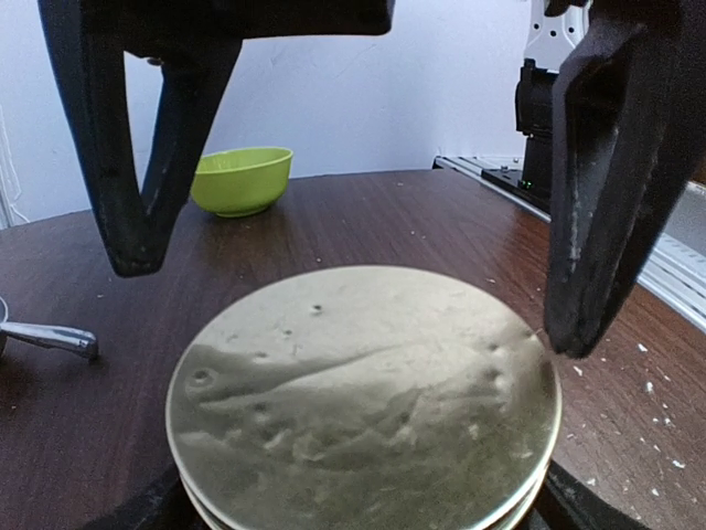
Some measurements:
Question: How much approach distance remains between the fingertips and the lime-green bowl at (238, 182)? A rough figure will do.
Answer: 0.25 metres

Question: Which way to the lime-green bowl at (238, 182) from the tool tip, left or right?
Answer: left

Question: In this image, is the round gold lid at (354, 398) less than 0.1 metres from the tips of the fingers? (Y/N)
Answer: Y

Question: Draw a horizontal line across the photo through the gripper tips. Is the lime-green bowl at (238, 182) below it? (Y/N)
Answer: N

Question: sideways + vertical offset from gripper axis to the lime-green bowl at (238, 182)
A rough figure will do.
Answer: left by 0.11 metres, then up by 0.04 metres

